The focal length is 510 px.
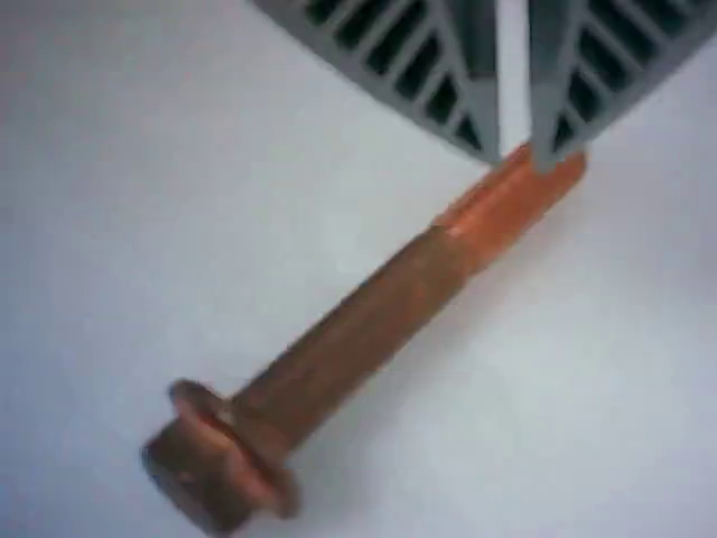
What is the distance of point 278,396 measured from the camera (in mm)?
137

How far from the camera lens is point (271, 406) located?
0.137 metres

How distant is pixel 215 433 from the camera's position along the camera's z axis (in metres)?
0.129

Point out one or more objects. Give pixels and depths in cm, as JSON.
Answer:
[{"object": "copper bolt", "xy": [337, 349], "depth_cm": 14.0}]
